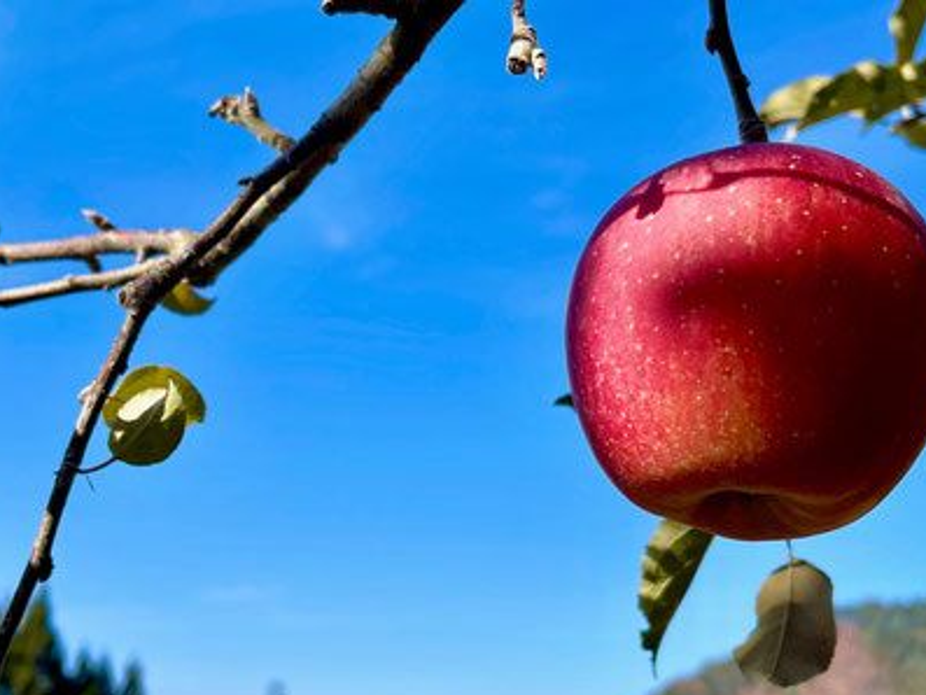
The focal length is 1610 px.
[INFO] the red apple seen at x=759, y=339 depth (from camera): 342 mm.
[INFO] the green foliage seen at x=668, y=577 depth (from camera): 402 mm.
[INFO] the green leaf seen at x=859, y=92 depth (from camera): 448 mm.
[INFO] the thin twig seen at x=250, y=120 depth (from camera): 389 mm.
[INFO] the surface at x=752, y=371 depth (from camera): 343 mm.
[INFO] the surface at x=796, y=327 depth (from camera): 340 mm.
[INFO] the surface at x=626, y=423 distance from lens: 360 mm.
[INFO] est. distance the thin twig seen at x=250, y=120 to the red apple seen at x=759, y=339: 136 mm.
